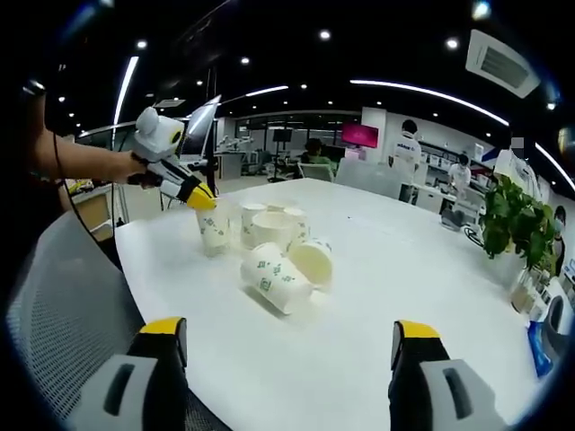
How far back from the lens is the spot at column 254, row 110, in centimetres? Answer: 512.2cm
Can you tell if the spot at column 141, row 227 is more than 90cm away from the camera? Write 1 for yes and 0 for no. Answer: 0
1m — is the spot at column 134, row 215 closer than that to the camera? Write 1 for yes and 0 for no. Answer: 0
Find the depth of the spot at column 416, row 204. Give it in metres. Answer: 2.245m
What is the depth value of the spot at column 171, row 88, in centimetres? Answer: 299.2cm
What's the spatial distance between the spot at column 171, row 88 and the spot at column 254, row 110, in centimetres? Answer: 282.4cm
